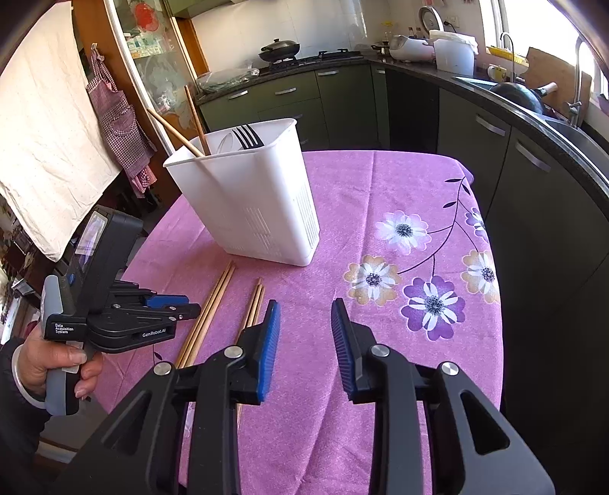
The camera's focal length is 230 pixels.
### Compare the depth of the table seen at (381,190) and the black fork seen at (247,138). Which is farther?
I'd go with the table.

### Tell me the distance from the viewpoint to the spot at pixel (260,233).
Around 0.249m.

### does the spot at pixel (189,390) sit closer to the lens than the spot at pixel (216,135) does
yes

### what depth is the white slotted utensil caddy seen at (247,198) at
Around 0.209m.

